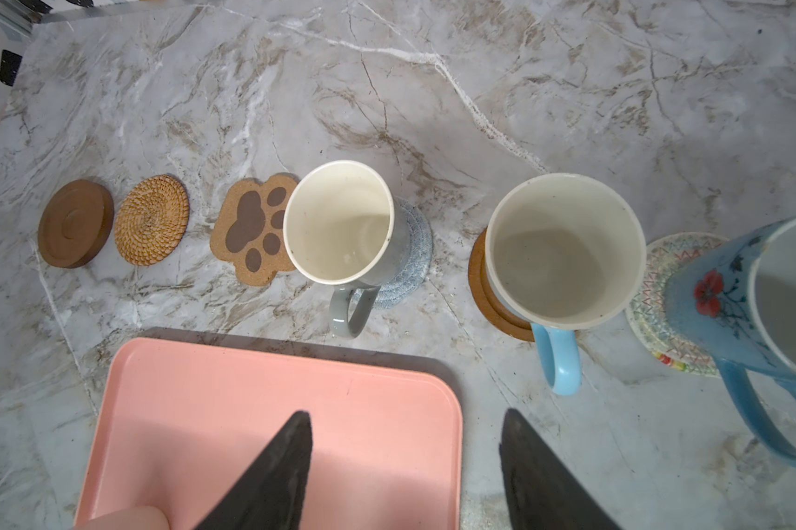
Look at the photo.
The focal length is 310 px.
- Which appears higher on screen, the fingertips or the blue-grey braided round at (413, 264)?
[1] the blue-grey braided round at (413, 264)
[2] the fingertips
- 1
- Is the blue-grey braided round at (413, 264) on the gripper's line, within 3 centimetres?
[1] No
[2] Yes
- 1
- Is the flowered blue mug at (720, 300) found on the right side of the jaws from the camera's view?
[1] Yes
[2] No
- 1
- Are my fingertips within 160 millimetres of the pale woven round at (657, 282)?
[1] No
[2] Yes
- 1
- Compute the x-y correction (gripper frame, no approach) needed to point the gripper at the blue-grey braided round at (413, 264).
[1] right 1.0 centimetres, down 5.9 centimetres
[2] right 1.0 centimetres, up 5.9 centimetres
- 1
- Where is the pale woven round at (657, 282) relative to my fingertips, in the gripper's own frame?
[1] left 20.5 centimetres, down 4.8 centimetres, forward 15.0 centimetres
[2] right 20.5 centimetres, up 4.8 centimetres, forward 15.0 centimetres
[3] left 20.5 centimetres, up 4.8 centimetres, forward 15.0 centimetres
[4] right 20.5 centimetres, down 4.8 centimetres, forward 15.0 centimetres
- 4
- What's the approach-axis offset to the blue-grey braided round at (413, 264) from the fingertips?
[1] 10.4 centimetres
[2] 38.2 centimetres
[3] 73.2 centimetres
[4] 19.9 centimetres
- 4
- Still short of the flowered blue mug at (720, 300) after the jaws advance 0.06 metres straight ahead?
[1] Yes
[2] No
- 1
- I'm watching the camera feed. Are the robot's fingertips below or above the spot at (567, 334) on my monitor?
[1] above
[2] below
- 2
